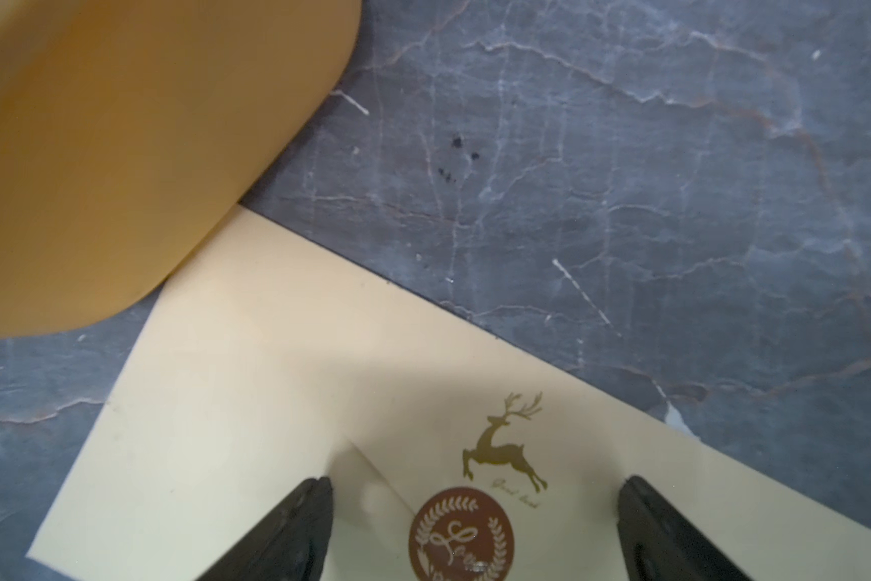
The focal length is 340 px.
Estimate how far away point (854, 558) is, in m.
0.096
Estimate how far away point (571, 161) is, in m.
0.103
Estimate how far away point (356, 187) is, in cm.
10.3
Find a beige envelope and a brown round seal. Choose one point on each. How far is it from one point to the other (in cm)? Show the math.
Beige envelope: at (296, 371), depth: about 10.0 cm
Brown round seal: at (461, 534), depth: about 9.8 cm
Difference in the image plane: about 6.5 cm
Depth difference = 10.0 - 9.8 = 0.2 cm
Straight-line distance = sqrt(difference in the image plane^2 + depth difference^2) = sqrt(6.5^2 + 0.2^2) = 6.5 cm
